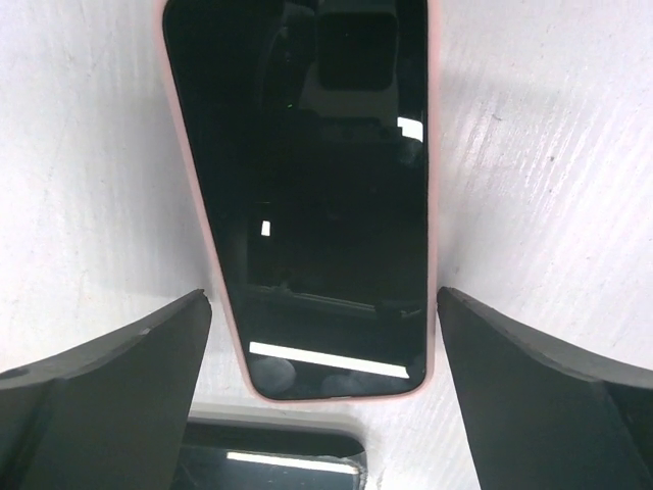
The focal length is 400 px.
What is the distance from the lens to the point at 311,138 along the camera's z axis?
0.12 meters

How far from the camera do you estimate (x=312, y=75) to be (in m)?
0.11

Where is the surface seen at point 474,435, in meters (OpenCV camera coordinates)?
(0.043, 0.054, 0.115)

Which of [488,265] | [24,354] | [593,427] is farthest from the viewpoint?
[24,354]

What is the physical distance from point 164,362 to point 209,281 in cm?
4.9

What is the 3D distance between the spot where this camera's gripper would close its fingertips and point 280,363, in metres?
0.03

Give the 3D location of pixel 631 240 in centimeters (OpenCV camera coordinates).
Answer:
(11.1, -0.4, 14.4)

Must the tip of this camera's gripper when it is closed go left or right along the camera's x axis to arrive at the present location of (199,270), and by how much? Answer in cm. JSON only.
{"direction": "left", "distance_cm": 4.7}

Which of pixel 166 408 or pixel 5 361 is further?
pixel 5 361

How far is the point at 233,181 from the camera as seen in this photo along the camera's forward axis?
12.5cm

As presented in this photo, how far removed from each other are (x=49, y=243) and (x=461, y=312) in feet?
0.49

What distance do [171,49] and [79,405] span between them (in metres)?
0.09

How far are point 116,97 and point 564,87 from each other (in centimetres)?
13.9

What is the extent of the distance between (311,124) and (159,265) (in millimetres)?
80

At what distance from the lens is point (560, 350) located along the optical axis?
86 mm

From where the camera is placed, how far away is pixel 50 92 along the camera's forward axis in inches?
4.83

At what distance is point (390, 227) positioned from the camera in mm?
131

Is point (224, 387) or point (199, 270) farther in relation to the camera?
point (224, 387)

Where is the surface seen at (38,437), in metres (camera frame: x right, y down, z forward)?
(-0.045, 0.029, 0.061)

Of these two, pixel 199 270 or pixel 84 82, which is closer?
pixel 84 82

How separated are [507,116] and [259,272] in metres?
0.10

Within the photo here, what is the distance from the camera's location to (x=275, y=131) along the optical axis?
11.8 centimetres

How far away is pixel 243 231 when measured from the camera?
0.13 meters

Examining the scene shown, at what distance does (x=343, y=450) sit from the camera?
18.4 centimetres

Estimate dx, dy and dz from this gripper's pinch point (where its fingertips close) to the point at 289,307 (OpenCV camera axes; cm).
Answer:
(-1.2, 0.3, -0.6)

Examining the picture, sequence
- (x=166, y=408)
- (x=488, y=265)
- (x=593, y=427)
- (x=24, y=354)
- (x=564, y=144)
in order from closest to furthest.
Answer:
(x=593, y=427)
(x=166, y=408)
(x=564, y=144)
(x=488, y=265)
(x=24, y=354)

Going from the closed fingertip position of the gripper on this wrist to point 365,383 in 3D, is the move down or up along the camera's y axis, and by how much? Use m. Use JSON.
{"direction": "down", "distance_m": 0.035}
